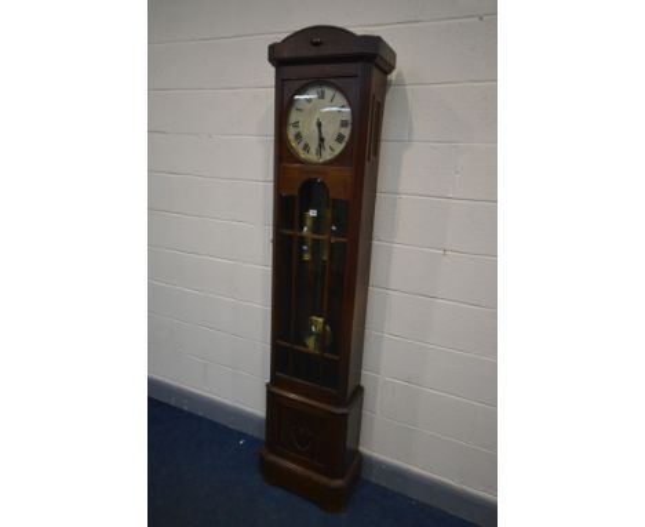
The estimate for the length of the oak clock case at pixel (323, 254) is 1.9m.
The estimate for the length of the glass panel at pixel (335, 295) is 0.4m.
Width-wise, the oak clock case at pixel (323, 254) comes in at 0.4m.
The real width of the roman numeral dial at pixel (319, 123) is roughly 0.3m.
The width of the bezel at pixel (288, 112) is 0.3m.
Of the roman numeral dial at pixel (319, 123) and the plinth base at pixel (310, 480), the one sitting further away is the plinth base.
